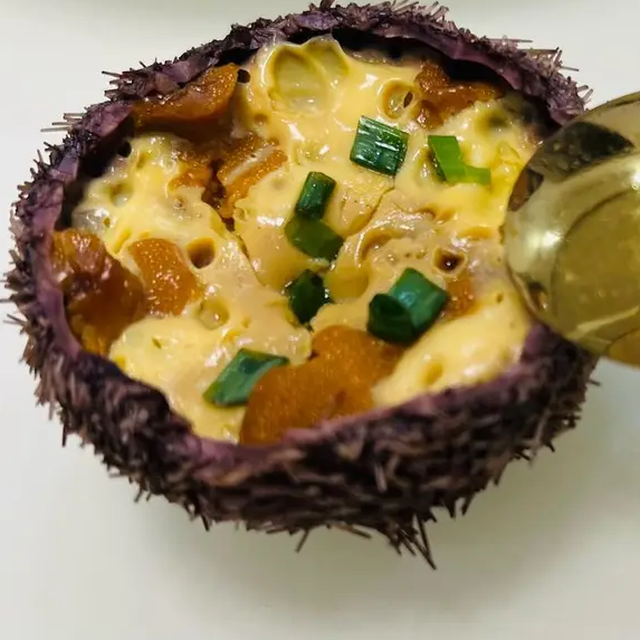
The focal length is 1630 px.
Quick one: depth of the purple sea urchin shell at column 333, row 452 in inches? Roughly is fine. 8 inches
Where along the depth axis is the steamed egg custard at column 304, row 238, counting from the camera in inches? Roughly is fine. 10 inches
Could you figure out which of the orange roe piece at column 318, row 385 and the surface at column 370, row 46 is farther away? The surface at column 370, row 46
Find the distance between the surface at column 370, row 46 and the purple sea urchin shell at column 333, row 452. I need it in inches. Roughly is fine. 3 inches
